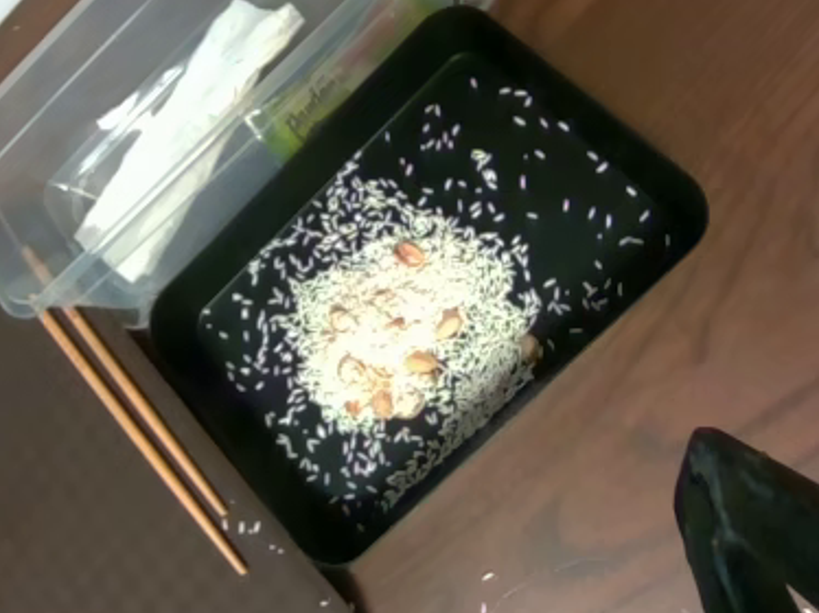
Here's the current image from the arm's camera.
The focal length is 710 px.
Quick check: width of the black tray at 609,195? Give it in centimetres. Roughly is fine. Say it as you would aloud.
nineteen centimetres
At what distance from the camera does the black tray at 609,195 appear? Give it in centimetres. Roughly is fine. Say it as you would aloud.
thirty-eight centimetres
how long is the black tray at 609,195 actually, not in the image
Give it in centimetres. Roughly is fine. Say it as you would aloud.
twenty-nine centimetres
